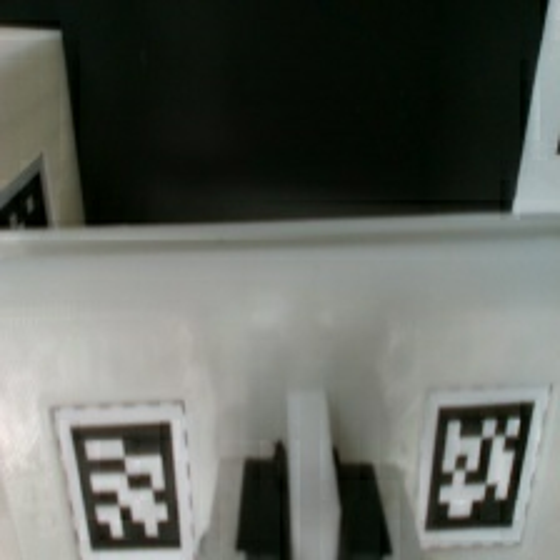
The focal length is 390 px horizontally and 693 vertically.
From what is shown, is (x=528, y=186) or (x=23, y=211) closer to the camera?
(x=23, y=211)

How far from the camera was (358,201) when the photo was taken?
0.140m

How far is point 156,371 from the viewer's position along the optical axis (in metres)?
0.077

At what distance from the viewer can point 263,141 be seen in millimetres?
135

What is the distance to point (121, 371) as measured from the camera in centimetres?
7.7

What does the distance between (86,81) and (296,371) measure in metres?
0.101

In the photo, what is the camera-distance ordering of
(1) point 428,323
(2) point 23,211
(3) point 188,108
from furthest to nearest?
(3) point 188,108
(2) point 23,211
(1) point 428,323

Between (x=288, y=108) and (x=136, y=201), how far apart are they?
0.193ft

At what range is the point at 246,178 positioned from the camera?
0.139 m

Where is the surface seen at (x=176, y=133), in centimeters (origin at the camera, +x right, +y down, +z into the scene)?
(-3.7, -2.8, 13.6)

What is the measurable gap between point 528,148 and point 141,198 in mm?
134

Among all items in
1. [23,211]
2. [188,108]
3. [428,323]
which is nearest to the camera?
[428,323]

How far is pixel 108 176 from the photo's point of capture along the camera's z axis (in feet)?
0.465

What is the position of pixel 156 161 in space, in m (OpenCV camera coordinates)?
(-0.045, -0.023, 0.139)

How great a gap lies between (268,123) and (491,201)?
0.078 m

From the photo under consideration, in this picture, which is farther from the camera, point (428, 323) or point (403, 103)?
point (403, 103)

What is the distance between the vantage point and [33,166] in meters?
0.117

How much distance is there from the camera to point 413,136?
5.23 inches

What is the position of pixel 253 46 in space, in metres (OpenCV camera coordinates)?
(-0.010, -0.042, 0.128)

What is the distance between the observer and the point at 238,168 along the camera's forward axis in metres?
0.138

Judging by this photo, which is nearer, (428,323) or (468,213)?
(428,323)

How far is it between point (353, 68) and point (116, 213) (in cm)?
8.9

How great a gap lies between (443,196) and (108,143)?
11.7cm
